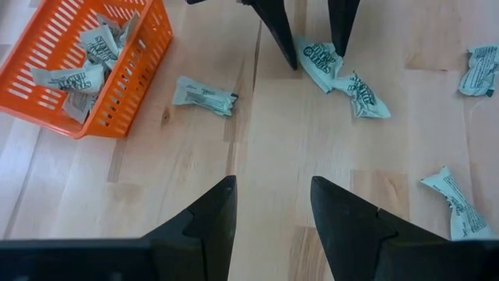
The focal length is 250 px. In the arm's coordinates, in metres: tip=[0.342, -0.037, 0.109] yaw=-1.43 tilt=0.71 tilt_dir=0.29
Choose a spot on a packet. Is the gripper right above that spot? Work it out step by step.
Packet: at (195, 93)
Spot straight below the gripper: (280, 210)
Offset right in the image ≈ -0.075 m
Offset up in the image ≈ 0.106 m
Image right, in the arm's axes = (cos(yaw), sin(yaw)) = (cos(-1.43), sin(-1.43)) = (0.140, -0.990)
Image up, in the arm's axes = (-sin(yaw), cos(yaw)) = (0.990, 0.140)
Move = offset right · image right + offset up · image up = -0.075 · (0.140, -0.990) + 0.106 · (0.990, 0.140) = (0.094, 0.089) m
Target = tip + move = (0.342, -0.037) + (0.094, 0.089) = (0.436, 0.052) m
Distance to move = √(0.094² + 0.089²) = 0.129 m
Lined up (within 0.02 m)? 0.129 ≥ 0.02, so no
